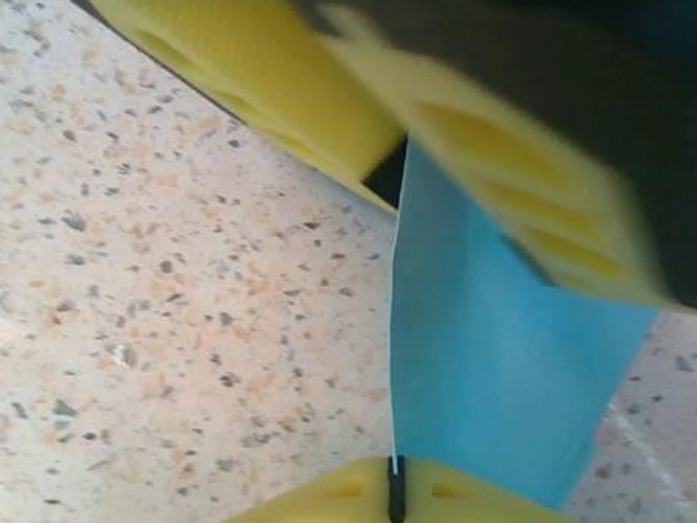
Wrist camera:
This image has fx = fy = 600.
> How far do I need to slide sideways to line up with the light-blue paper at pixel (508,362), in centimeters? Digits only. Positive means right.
+2.4
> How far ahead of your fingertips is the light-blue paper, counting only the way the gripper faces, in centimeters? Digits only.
4.2
